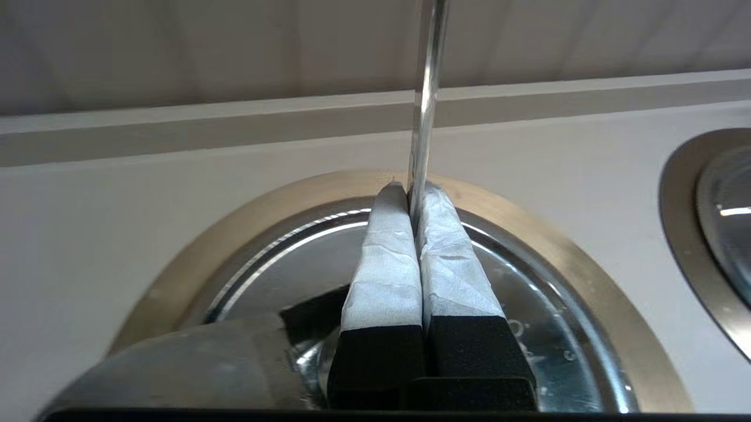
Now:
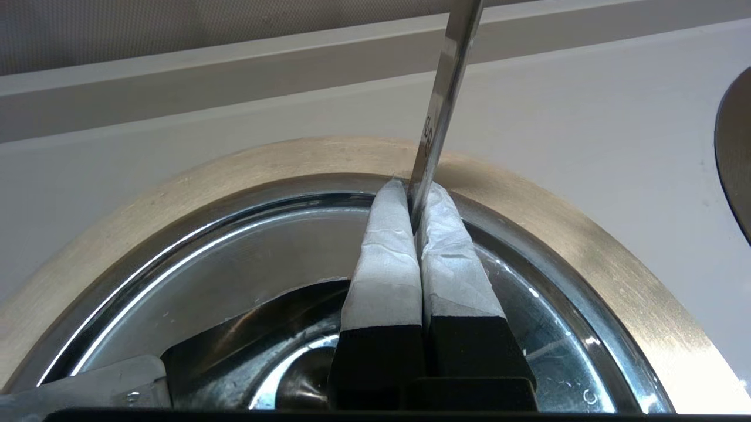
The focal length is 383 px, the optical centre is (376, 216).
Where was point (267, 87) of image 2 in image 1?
[327, 151]
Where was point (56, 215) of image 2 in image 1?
[182, 232]
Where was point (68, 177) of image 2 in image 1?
[187, 206]
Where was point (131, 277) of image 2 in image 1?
[249, 277]
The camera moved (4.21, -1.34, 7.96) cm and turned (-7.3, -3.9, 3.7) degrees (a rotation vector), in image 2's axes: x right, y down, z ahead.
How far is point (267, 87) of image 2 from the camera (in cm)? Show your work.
Same point in image 1: (327, 151)
Lens distortion: small
Corrected for the turn = (327, 151) rotated by (7.3, 3.9, -3.7) degrees = (346, 103)
Shift in x = 346 - 267 = 79 px
Pixels from centre = 346 - 376 = -30 px
Depth = (focal length * move right - pixels from centre * move ahead) / shift = (383 * 4.21 - (-30) * 7.96) / 79 = (1612.43 - (-238.8)) / 79 = 1851.23 / 79 = 23.4 cm
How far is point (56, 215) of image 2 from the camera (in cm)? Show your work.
Same point in image 1: (182, 232)
Lens distortion: small
Corrected for the turn = (182, 232) rotated by (7.3, 3.9, -3.7) degrees = (213, 195)
Shift in x = 213 - 56 = 157 px
Pixels from centre = 213 - 376 = -163 px
Depth = (focal length * move right - pixels from centre * move ahead) / shift = (383 * 4.21 - (-163) * 7.96) / 157 = (1612.43 - (-1297.48)) / 157 = 2909.91 / 157 = 18.5 cm
